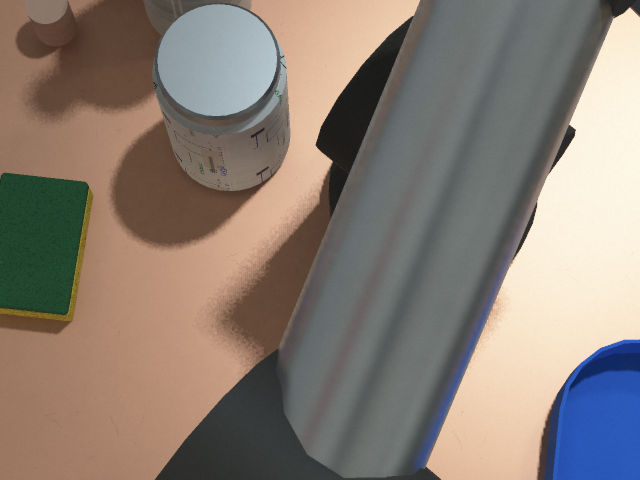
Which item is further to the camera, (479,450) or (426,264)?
(479,450)

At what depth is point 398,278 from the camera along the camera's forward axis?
2.064ft

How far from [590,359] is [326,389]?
361 millimetres

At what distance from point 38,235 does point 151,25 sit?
17.6 centimetres

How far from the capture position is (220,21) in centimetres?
90.1

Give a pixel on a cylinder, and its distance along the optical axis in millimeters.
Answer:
[52,21], 1012 millimeters

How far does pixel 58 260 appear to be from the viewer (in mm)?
983

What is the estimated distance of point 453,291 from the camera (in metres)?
0.63

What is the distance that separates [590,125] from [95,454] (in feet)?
1.32

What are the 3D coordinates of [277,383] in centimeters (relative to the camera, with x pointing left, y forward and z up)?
(1.9, 65.2, -6.3)

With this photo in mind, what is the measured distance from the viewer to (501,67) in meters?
0.62

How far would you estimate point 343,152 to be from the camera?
879 millimetres

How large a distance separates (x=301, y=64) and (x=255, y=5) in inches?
2.18

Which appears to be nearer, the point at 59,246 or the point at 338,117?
the point at 338,117

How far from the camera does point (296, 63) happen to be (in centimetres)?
104.7

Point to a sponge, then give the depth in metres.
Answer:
[42, 244], 0.986 metres

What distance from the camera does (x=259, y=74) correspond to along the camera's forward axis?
89.2cm

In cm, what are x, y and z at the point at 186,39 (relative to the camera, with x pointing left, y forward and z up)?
(8.0, 89.8, 12.0)

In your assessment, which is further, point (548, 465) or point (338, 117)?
point (548, 465)
